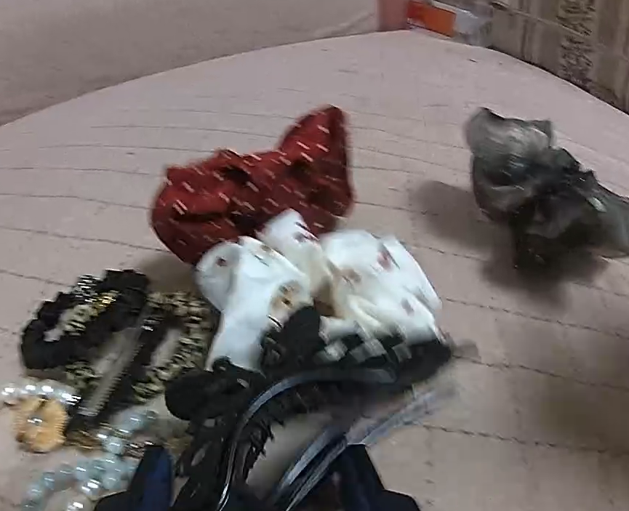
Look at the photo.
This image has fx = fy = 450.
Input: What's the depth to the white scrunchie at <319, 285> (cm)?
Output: In this image, the depth of the white scrunchie at <319, 285> is roughly 15.5 cm.
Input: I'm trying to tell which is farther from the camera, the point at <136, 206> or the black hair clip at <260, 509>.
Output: Of the point at <136, 206> and the black hair clip at <260, 509>, the more distant from the viewpoint is the point at <136, 206>.
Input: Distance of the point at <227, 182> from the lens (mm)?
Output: The range from the camera to the point at <227, 182> is 161 mm.
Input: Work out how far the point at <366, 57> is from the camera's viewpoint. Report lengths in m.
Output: The point at <366, 57> has a depth from the camera of 0.498 m.
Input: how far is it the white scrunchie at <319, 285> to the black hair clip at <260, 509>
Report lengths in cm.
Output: The estimated distance from the black hair clip at <260, 509> to the white scrunchie at <319, 285> is 7.8 cm.
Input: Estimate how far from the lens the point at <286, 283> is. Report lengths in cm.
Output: Seen from the camera, the point at <286, 283> lies at a depth of 14.9 cm.
